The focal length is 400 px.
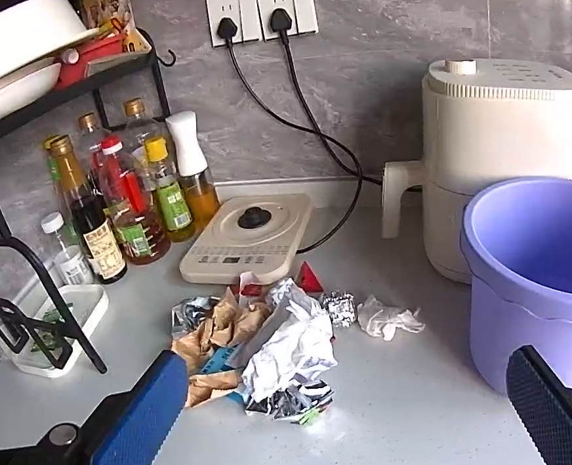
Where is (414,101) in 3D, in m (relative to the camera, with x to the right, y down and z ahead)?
(0.194, -0.205, 0.580)

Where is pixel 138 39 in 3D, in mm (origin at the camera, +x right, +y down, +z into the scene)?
(-264, -326, 604)

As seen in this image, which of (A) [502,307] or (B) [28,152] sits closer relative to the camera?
(A) [502,307]

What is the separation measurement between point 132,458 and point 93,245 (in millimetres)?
588

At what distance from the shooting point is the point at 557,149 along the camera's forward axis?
33.9cm

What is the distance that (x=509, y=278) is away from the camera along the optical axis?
0.245 metres

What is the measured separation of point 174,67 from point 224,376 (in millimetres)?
523

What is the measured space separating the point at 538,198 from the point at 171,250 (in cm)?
56.9

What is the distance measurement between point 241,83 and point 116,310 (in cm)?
41.2

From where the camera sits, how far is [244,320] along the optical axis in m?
0.427

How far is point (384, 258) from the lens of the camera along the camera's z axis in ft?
1.832

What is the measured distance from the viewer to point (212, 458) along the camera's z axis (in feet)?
1.133

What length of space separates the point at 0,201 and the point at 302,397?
537 millimetres

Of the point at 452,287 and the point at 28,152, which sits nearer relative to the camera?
the point at 452,287

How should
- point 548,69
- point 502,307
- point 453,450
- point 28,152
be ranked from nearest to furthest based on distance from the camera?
point 502,307
point 453,450
point 548,69
point 28,152

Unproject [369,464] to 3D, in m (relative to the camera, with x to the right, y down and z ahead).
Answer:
(0.068, 0.206, 0.311)

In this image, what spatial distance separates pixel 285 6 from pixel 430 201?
0.363 metres

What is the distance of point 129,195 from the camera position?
0.611 meters

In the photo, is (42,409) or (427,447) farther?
(42,409)

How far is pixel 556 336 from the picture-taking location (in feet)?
0.783

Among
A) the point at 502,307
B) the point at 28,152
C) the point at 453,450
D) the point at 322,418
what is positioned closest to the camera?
the point at 502,307

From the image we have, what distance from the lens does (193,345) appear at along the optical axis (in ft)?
1.438

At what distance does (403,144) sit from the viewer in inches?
24.57
